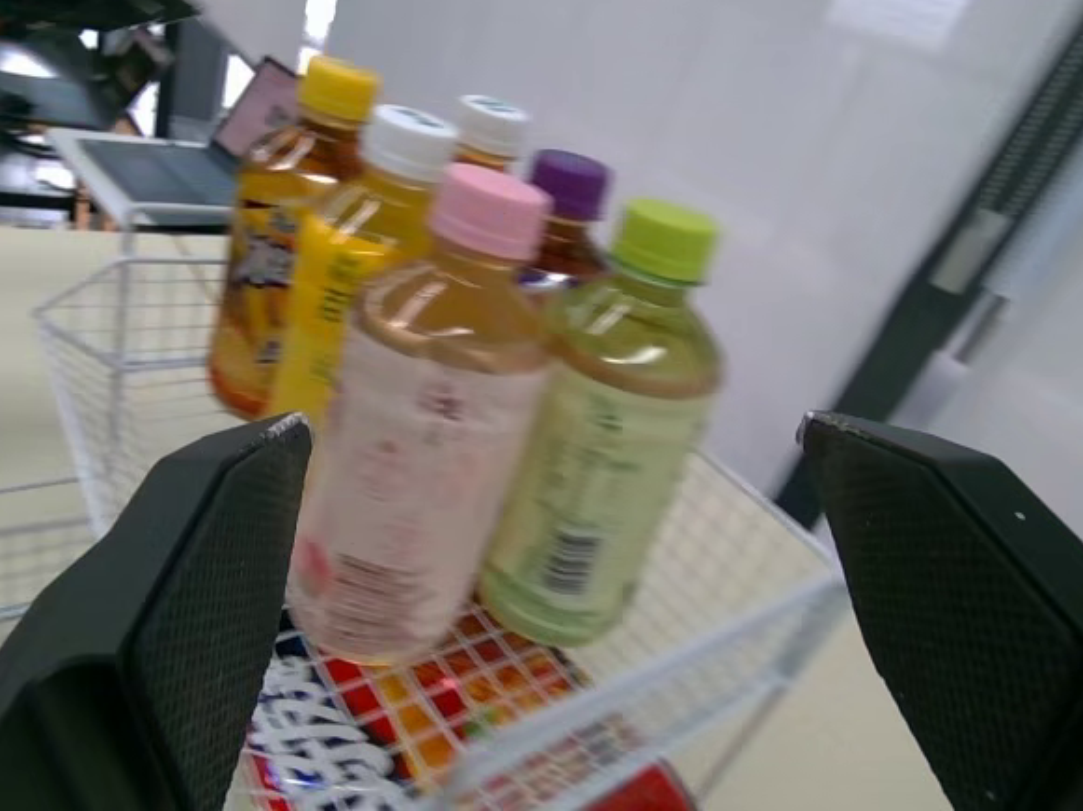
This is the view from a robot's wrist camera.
Taking its longest dimension, the pink-capped bottle seen at (442, 371) measures about 16.5cm.
The distance from the pink cap seen at (489, 213) to the white cap seen at (405, 140) is 6.8cm.
Between the pink cap seen at (489, 213) and the white cap seen at (405, 140), the one closer to the camera is the pink cap.
For the pink-capped bottle seen at (442, 371), the width is 5.9cm.
A gripper closing on the white cap seen at (405, 140) needs an opening of about 3.2cm.
